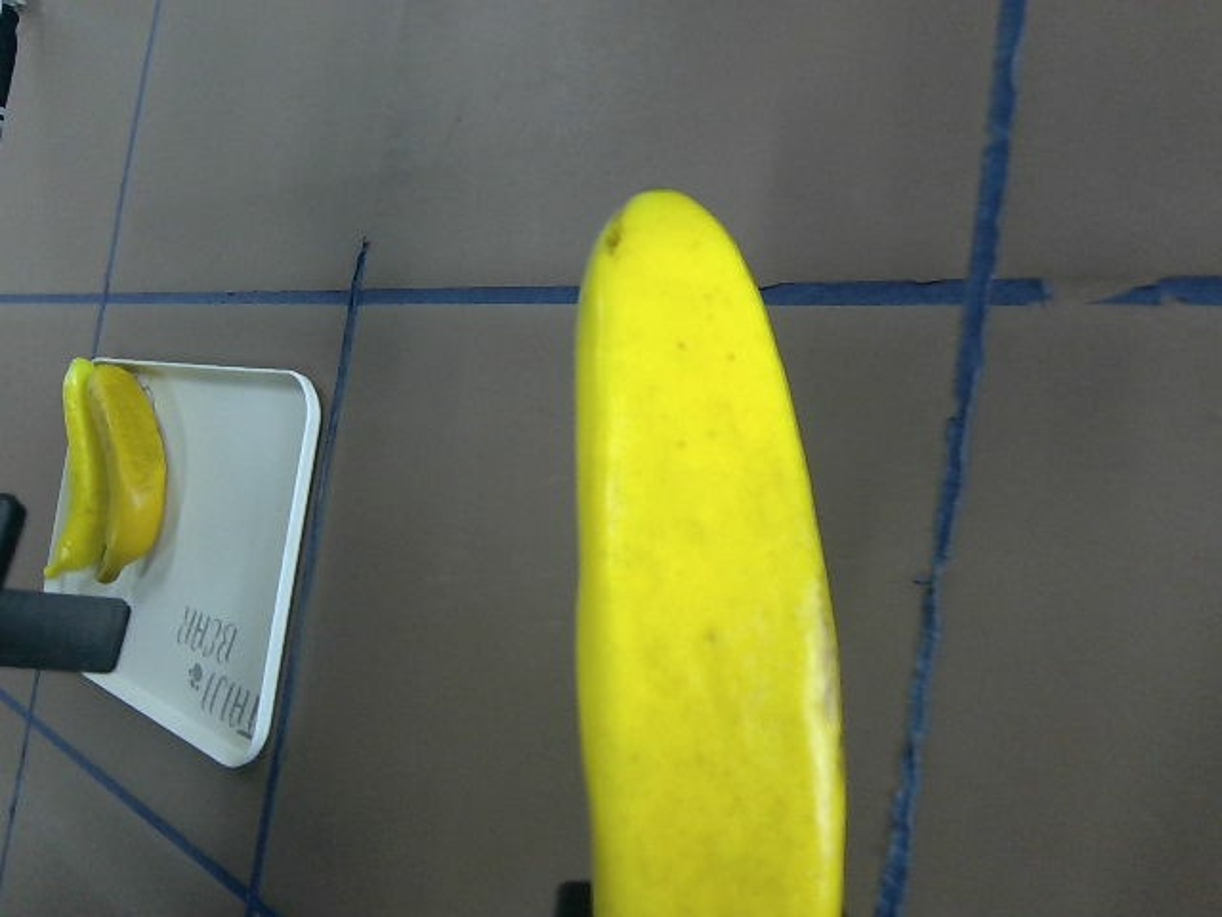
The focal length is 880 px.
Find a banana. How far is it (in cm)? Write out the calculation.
Pixel: (707, 631)
Opposite edges: (580, 561), (819, 550)
Size in the image = √((819 - 580)² + (561 - 550)²) = 239 px
Physical size ≈ 3.3 cm
Distance from the camera = focal length × physical size / size in the image = 880 × 3.3 / 239 = 12.2 cm
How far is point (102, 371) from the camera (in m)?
0.733
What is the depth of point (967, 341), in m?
0.338
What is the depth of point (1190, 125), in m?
0.300
